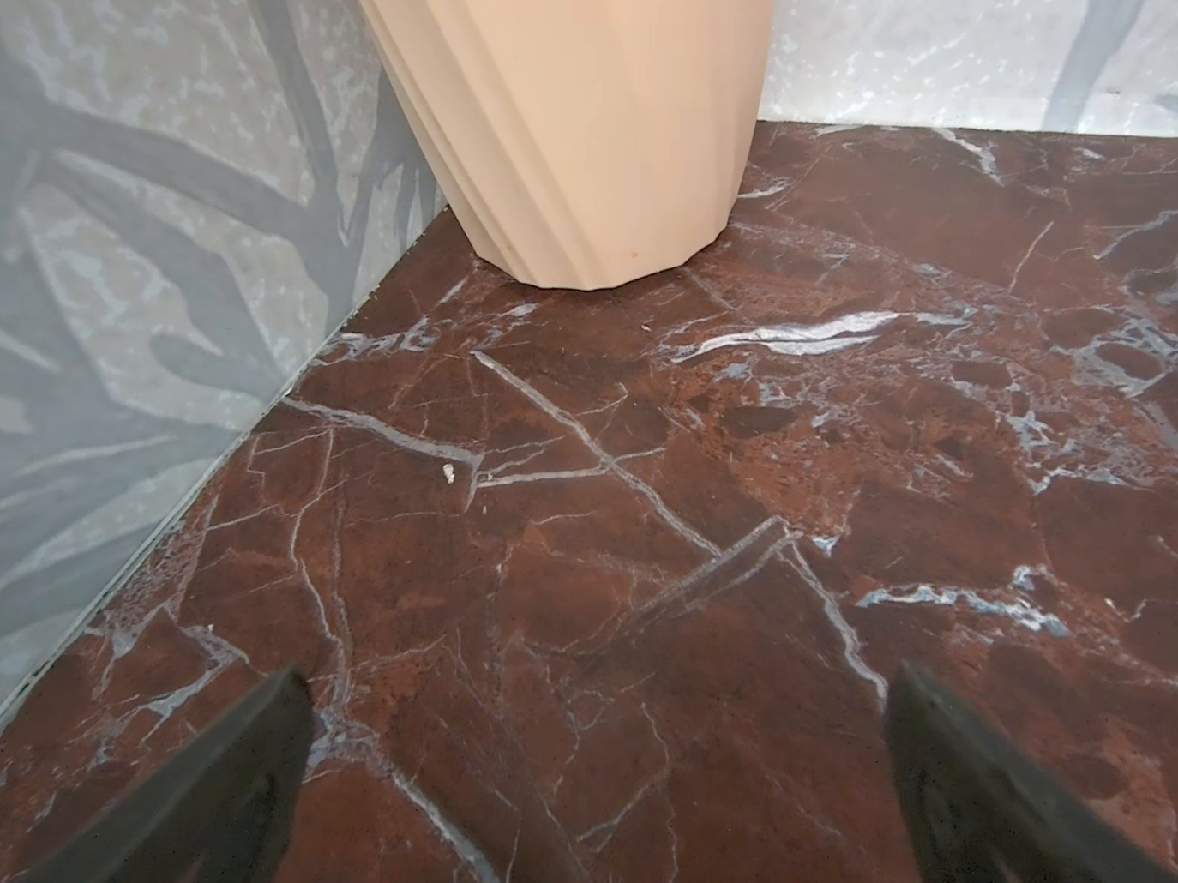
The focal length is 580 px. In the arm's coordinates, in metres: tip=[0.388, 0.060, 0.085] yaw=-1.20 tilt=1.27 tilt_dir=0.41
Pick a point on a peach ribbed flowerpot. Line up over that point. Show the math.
Peach ribbed flowerpot: at (575, 65)
Spot straight below the gripper: (624, 807)
Gap right in the picture: about -0.003 m
Gap up in the picture: about 0.175 m
Picture right, in the arm's axes = (cos(yaw), sin(yaw)) = (cos(-1.20), sin(-1.20)) = (0.362, -0.932)
Picture up, in the arm's axes = (-sin(yaw), cos(yaw)) = (0.932, 0.362)
Move = gap right * picture right + gap up * picture up = -0.003 * (0.362, -0.932) + 0.175 * (0.932, 0.362) = (0.162, 0.066) m
Goal = tip + move = (0.388, 0.060) + (0.162, 0.066) = (0.550, 0.126) m
Distance to move = sqrt(0.162^2 + 0.066^2) = 0.175 m
Lined up to begin with (within 0.02 m)? 0.175 >= 0.02, so no
